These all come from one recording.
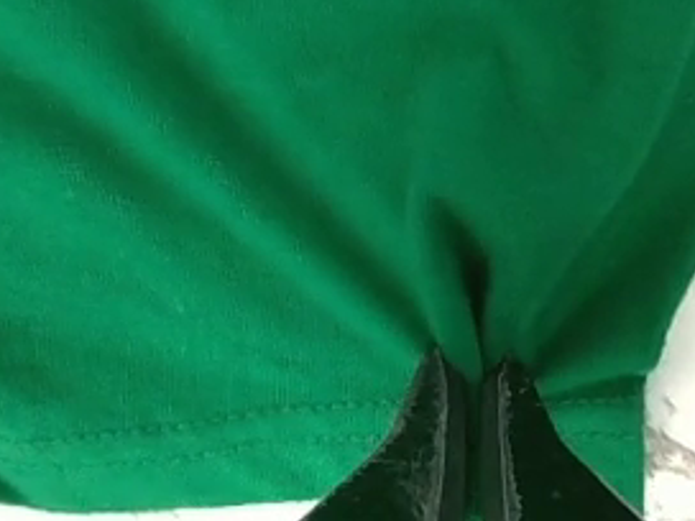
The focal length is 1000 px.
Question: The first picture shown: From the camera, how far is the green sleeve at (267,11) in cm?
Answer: 12.9

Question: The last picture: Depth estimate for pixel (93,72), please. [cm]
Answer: 13.7

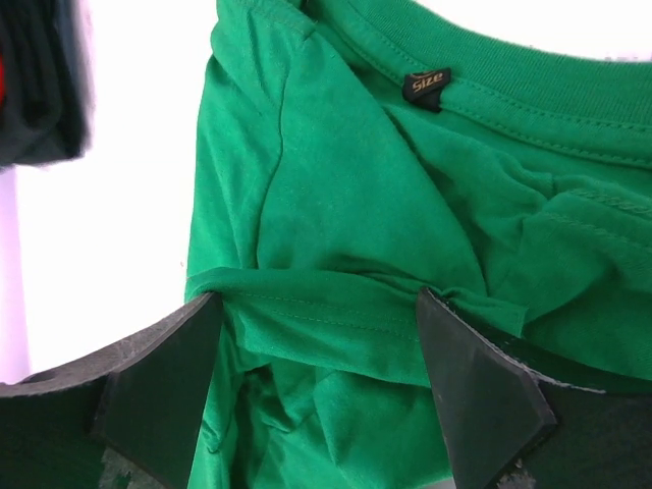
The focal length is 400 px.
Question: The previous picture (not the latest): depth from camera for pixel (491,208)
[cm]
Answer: 13.2

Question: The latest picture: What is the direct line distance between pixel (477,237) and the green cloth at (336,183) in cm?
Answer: 5.1

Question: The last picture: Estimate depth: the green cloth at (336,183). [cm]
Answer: 14.3

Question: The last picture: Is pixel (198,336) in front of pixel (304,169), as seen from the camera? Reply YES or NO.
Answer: YES

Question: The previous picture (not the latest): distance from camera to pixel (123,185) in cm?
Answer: 14.5

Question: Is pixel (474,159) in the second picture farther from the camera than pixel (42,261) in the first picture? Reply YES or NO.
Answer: NO

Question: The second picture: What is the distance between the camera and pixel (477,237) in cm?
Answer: 12.9

